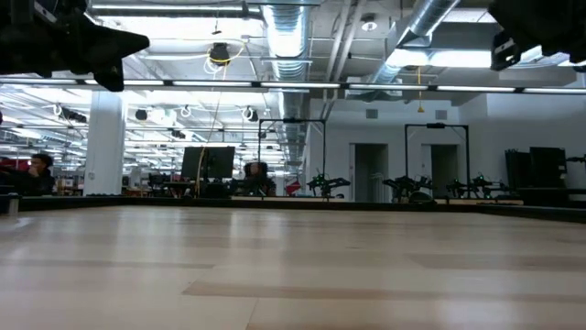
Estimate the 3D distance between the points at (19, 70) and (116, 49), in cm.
12.6
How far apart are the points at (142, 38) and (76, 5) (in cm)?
10.8
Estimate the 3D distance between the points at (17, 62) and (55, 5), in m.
0.083
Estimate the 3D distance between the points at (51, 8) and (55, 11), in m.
0.004
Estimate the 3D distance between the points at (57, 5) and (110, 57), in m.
0.080
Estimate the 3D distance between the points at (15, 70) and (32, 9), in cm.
12.9
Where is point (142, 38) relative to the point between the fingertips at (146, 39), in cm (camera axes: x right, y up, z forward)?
-0.2, -0.1, -0.5
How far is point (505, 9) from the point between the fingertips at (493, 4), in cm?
1.6
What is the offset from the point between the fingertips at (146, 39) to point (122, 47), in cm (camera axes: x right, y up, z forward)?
-2.3, -1.5, -1.5
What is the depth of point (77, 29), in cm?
35.1
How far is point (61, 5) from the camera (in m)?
0.377
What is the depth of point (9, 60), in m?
0.360
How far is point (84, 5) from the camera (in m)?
0.411
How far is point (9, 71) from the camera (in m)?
0.379
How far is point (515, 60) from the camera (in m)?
0.415
